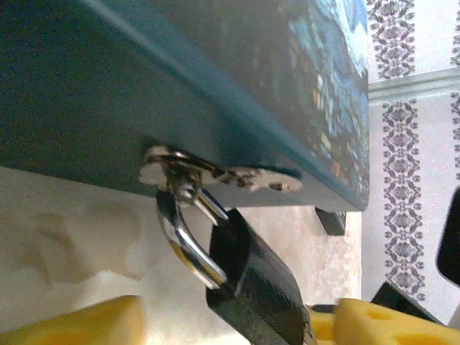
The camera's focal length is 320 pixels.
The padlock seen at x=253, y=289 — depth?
3in
